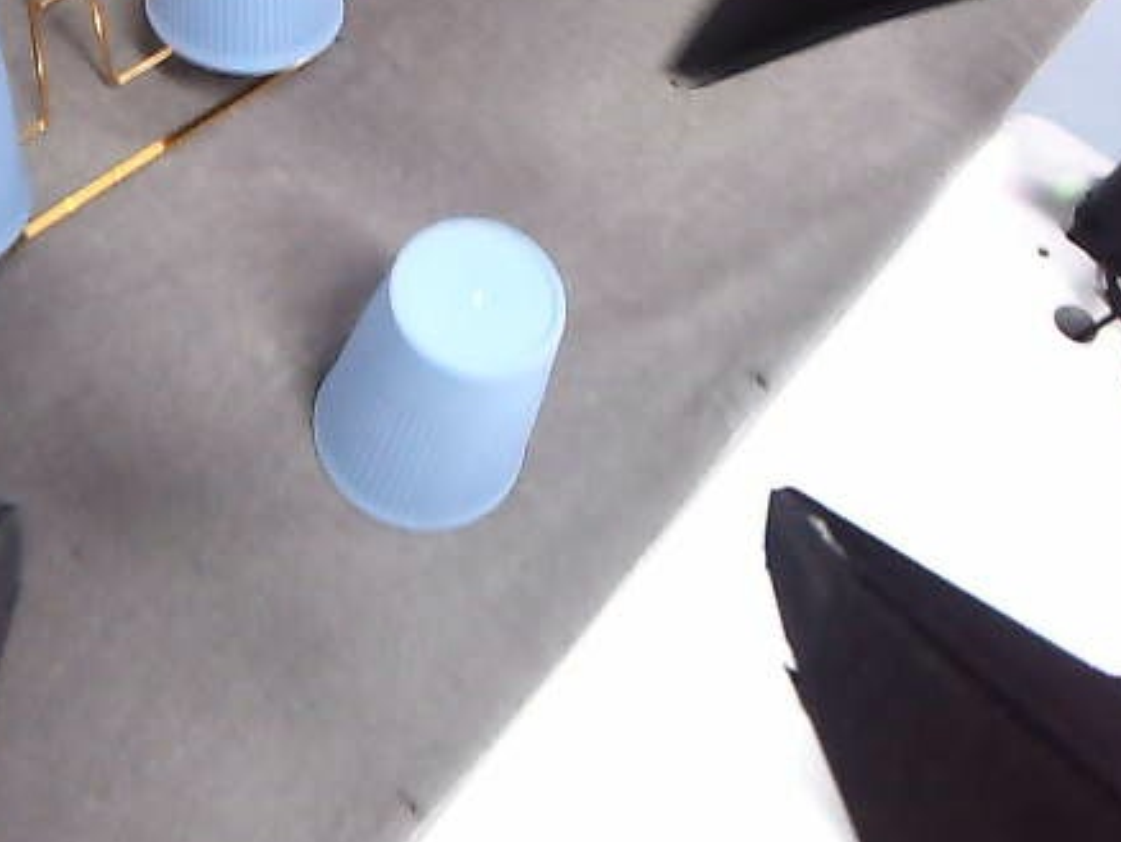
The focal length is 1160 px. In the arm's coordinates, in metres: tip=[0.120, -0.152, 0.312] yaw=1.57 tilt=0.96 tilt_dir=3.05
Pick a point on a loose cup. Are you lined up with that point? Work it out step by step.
Loose cup: pixel (446, 372)
Going straight down, the gripper lands: below the picture
Offset right in the picture ≈ 0.035 m
Offset up in the picture ≈ 0.112 m
Picture right, in the arm's axes = (cos(yaw), sin(yaw)) = (cos(1.57), sin(1.57)) = (0.001, 1.000)
Picture up, in the arm's axes = (-sin(yaw), cos(yaw)) = (-1.000, 0.001)
Move = offset right × picture right + offset up × picture up = 0.035 × (0.001, 1.000) + 0.112 × (-1.000, 0.001) = (-0.112, 0.035) m
Goal = tip + move = (0.120, -0.152) + (-0.112, 0.035) = (0.008, -0.117) m
Distance to move = √((-0.112)² + 0.035²) = 0.117 m
Lined up (within 0.02 m)? 0.117 ≥ 0.02, so no
